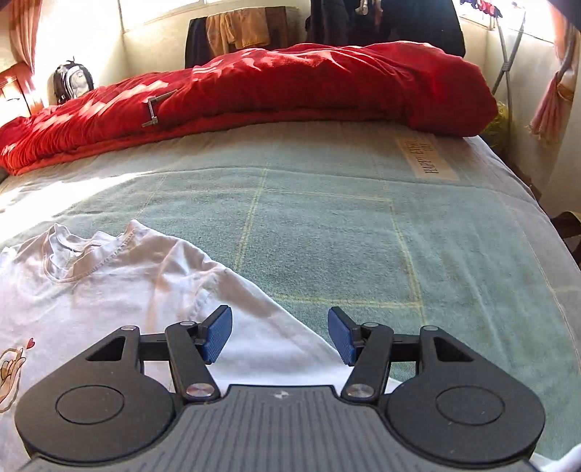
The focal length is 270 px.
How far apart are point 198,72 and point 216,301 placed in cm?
62.7

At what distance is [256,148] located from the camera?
40.9 cm

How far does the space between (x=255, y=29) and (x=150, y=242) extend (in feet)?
4.84

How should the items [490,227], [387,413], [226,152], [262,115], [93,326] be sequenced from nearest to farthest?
[387,413]
[93,326]
[490,227]
[226,152]
[262,115]

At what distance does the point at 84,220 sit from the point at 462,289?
48.5 cm

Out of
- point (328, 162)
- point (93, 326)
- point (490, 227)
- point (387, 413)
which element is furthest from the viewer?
point (328, 162)

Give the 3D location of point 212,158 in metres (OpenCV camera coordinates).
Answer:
(-0.109, -0.144, 0.400)

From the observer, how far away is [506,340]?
0.529 feet

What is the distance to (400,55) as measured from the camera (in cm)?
48.0

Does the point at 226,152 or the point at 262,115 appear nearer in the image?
the point at 226,152

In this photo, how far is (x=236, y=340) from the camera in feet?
0.59

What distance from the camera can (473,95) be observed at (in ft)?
1.21

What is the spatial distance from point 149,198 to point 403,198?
333 mm

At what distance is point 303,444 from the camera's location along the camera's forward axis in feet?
0.13

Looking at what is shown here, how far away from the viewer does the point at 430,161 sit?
1.206 ft

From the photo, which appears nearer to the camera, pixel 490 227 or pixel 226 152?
pixel 490 227

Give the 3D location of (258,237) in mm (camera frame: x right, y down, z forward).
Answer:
(-22, -12, 262)

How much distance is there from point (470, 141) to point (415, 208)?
0.35m

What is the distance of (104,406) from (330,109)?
54.7 centimetres

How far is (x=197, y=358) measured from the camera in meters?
0.07

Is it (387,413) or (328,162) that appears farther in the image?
(328,162)

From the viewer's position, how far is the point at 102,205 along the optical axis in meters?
0.35

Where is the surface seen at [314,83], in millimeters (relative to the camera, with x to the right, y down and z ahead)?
(61, -309, 434)
